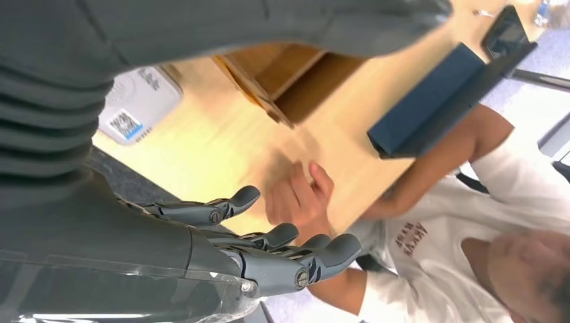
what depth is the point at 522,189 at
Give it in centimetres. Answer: 59.9 centimetres
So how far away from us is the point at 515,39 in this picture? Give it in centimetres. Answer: 60.0 centimetres
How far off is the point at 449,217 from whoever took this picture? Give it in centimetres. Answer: 74.5 centimetres
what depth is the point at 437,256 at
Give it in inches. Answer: 28.4 inches
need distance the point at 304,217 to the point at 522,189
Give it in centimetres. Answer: 49.8 centimetres
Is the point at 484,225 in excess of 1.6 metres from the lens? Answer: no
